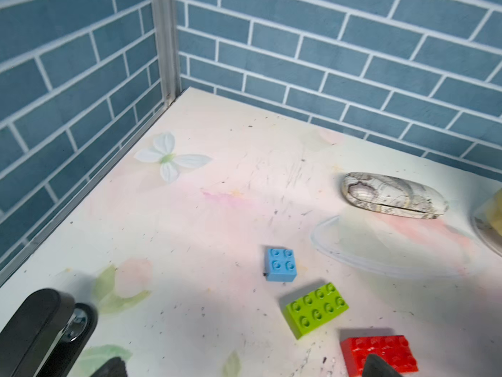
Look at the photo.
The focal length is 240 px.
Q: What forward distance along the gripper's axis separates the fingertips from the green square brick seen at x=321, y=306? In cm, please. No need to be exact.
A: approx. 13 centimetres
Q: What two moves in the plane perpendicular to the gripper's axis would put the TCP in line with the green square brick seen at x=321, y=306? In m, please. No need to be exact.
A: right by 0.08 metres; down by 0.10 metres
